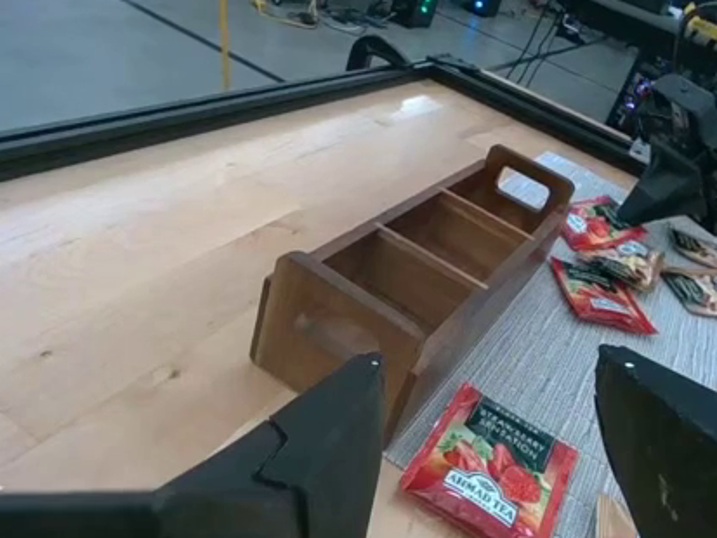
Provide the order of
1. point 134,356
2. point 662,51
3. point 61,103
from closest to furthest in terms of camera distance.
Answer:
point 134,356 < point 662,51 < point 61,103

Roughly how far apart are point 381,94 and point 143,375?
18.76 inches

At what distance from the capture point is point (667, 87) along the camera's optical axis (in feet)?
1.389

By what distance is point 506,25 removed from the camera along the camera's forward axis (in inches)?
176.19

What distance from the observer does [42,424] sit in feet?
0.736

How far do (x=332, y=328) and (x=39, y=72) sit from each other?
100.10 inches

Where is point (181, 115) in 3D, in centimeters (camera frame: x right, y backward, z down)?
(-12.9, -43.3, -11.3)

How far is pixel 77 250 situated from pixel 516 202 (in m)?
0.287

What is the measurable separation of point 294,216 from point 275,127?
5.58 inches

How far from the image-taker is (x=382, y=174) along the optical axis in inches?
18.56

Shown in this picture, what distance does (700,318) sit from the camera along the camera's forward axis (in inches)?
16.09

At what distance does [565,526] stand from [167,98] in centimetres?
252.0

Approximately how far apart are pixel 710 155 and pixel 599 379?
0.434 meters

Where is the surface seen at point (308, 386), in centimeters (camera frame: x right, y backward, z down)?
(-2.2, -26.2, 5.3)

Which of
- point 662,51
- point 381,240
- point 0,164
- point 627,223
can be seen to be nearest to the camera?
point 381,240

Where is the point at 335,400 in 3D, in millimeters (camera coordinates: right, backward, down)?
(-3, -82, 19)

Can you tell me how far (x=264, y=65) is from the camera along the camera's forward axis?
3058 mm

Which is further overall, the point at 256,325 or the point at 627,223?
the point at 627,223

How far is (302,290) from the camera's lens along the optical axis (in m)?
0.245

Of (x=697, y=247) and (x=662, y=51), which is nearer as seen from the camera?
(x=697, y=247)

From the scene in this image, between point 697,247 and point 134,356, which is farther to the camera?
point 697,247

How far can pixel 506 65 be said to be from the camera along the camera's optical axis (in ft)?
12.394

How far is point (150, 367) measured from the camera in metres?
0.256
